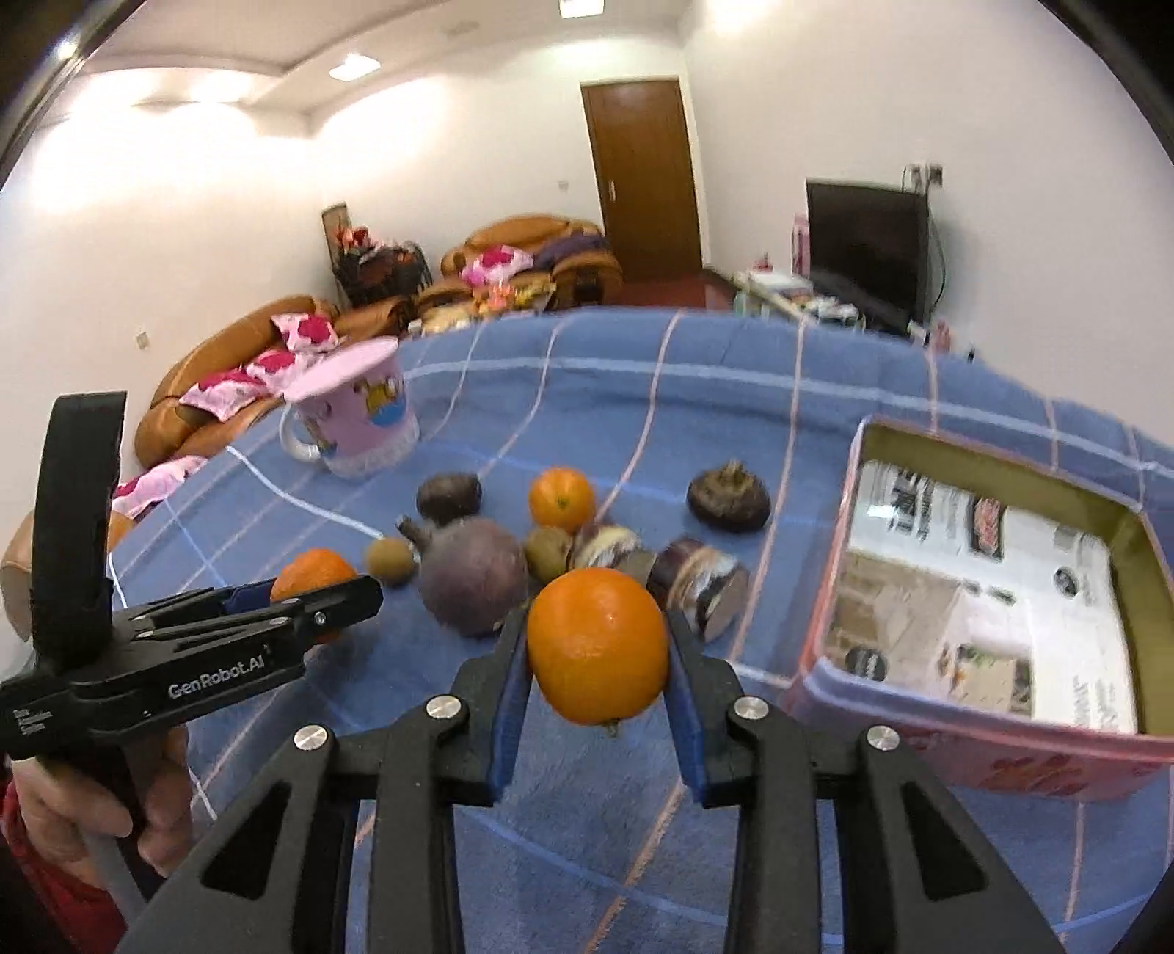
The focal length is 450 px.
<question>Suppose one were moved onto the camera's line of sight to the other, both keeping their distances. Which of the smaller orange at (560, 494) or the larger orange at (596, 641) would be blocked?</question>
<answer>the smaller orange</answer>
<question>If you cropped rows off the top of the photo one at a time, which of the smaller orange at (560, 494) or the larger orange at (596, 641) would disappear first?</question>
<answer>the smaller orange</answer>
